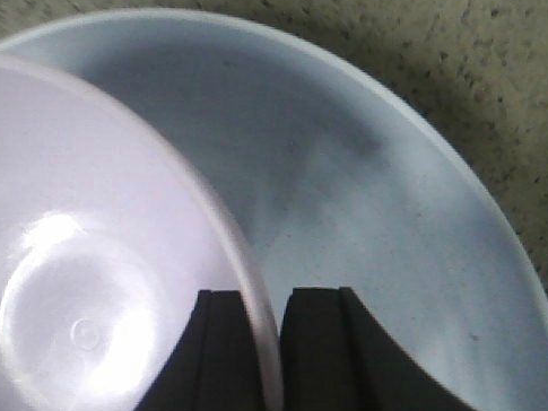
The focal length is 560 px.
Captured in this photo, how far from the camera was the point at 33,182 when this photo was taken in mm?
153

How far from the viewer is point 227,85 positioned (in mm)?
169

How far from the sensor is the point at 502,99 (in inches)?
6.52

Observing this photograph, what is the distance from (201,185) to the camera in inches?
3.96

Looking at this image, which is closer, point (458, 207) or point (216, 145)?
point (458, 207)

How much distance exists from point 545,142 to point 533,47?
2.9 cm

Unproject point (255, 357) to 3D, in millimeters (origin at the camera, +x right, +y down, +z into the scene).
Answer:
(-3, 24, 92)

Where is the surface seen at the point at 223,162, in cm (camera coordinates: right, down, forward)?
(-1.6, -1.4, 17.8)

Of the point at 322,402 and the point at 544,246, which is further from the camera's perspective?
the point at 544,246

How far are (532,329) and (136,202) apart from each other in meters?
0.11

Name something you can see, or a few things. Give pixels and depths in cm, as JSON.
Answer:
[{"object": "plate", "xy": [399, 212], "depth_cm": 16.1}]

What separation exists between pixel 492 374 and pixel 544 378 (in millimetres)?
13

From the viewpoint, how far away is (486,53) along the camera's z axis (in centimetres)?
16.7

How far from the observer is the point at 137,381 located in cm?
16.3

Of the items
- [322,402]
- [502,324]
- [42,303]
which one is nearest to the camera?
[322,402]

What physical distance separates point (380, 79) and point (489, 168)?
42mm

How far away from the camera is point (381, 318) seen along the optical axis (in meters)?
0.16

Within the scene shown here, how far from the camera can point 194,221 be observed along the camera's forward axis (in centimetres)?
13.7
